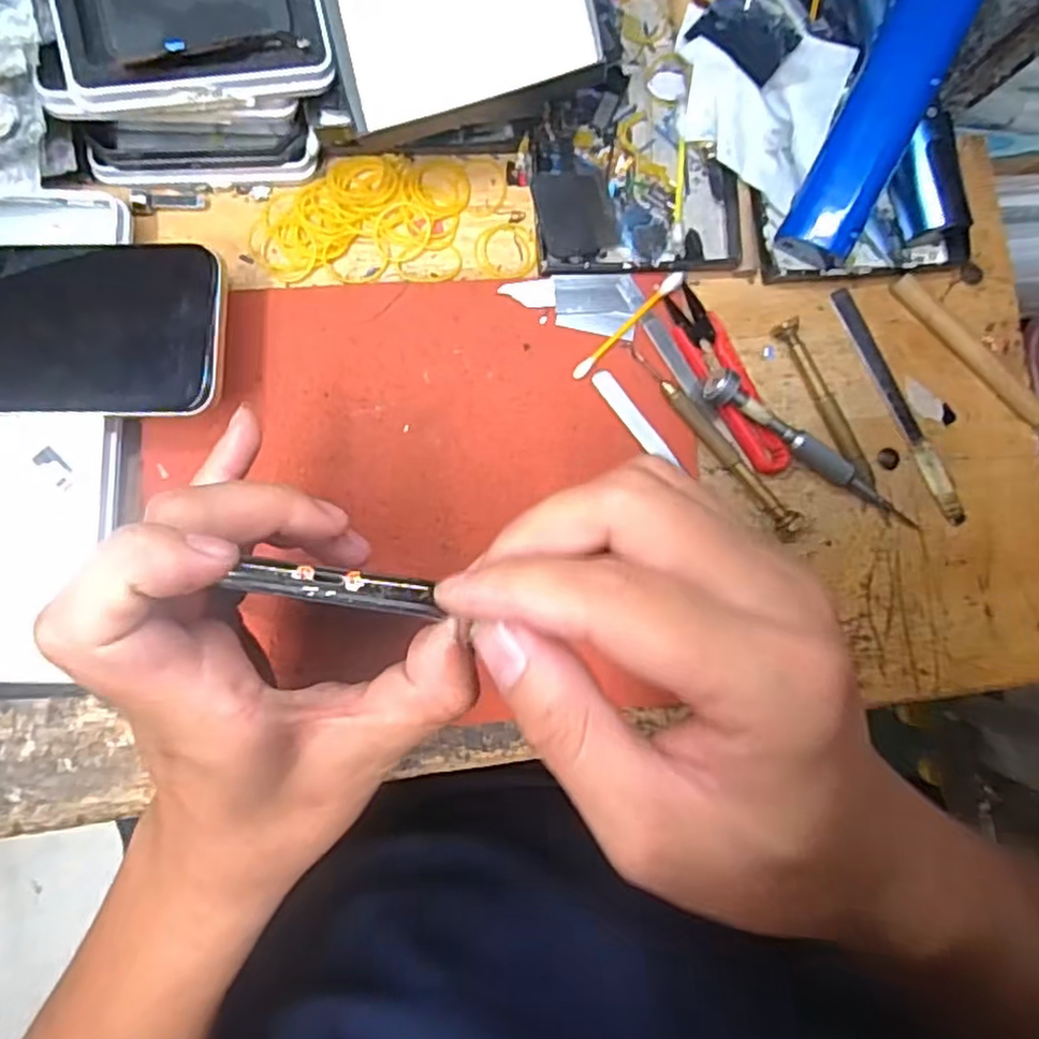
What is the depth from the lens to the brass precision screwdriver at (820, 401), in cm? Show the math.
Edge pixels: (786, 320), (870, 487)
Actual span across the line of sight ≈ 9.1 cm
Span in the image = √((870 − 786)² + (487 − 320)²) = 187 px
Focal length ≈ 750 px
Distance from the camera = focal length × actual span / span in the image = 750 × 9.1 / 187 = 36.5 cm
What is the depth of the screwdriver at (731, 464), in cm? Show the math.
Edge pixels: (660, 380), (795, 533)
Actual span across the line of sight ≈ 9.6 cm
Span in the image = √((795 − 660)² + (533 − 380)²) = 204 px
Distance from the camera = focal length × actual span / span in the image = 750 × 9.6 / 204 = 35.3 cm
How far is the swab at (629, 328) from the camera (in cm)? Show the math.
Edge pixels: (573, 378), (684, 272)
Actual span across the line of sight ≈ 7.3 cm
Span in the image = √((684 − 573)² + (378 − 272)²) = 153 px
Distance from the camera = focal length × actual span / span in the image = 750 × 7.3 / 153 = 35.8 cm
